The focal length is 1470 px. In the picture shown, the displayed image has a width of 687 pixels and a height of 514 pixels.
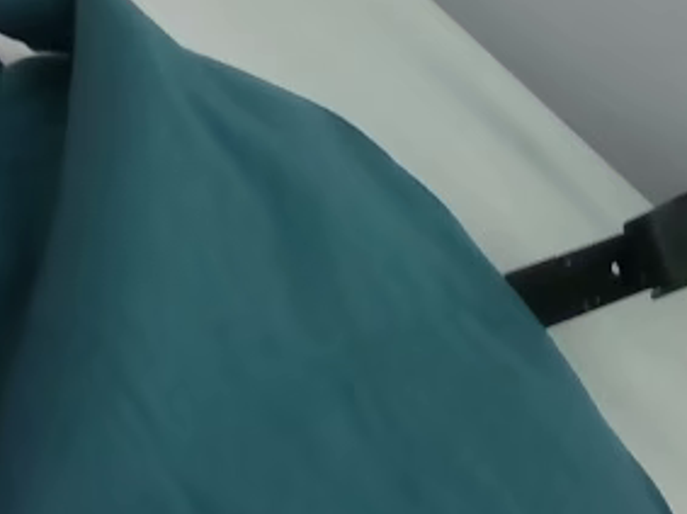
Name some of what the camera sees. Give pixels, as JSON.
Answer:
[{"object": "bulging cloth", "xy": [66, 461]}]

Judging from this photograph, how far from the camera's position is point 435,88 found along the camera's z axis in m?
0.657

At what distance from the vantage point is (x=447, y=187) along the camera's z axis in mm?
572

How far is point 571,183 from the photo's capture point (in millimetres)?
689

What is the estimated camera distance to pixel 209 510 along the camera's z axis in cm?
30.9

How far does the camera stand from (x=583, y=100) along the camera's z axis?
0.794 m

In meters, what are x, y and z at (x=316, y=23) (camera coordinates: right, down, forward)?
(-0.011, -0.097, 0.615)

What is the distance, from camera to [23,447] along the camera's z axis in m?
0.283

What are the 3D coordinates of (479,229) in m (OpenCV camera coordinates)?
(0.052, -0.011, 0.563)

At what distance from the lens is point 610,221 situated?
68.1 centimetres

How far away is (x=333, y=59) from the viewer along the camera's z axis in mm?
597
